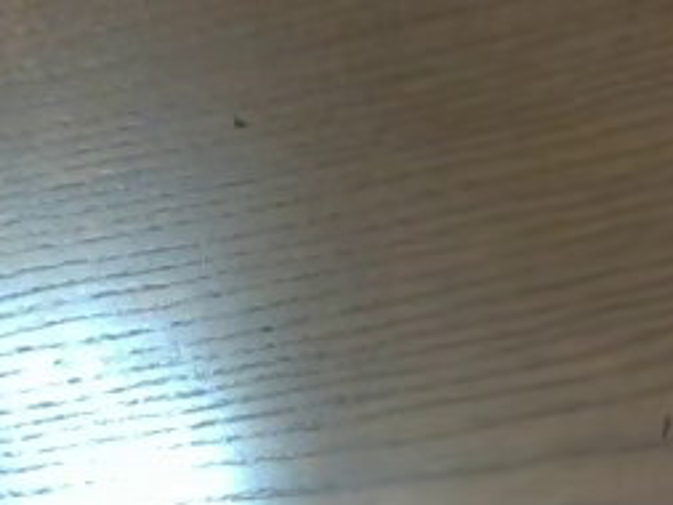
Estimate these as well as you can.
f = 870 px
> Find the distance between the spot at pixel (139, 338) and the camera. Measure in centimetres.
~22.8 cm
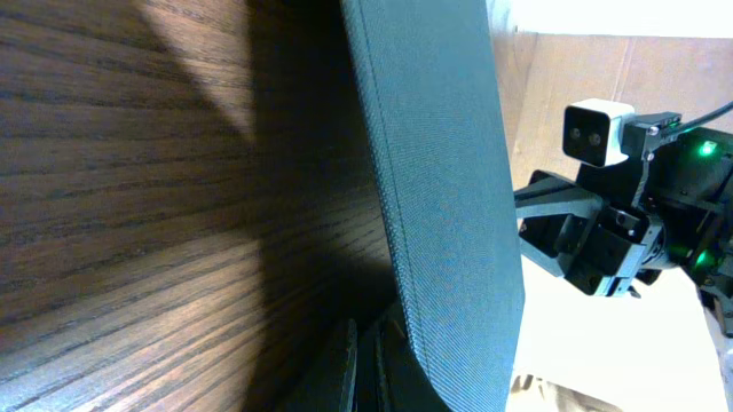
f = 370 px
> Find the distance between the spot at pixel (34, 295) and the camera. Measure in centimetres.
~6.6 cm
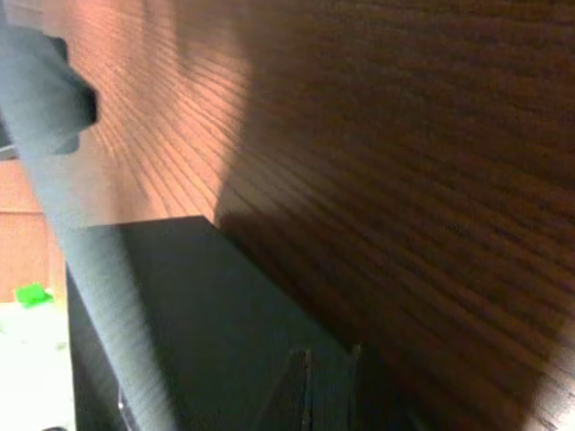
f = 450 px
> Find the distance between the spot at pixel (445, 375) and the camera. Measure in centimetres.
~14.6 cm
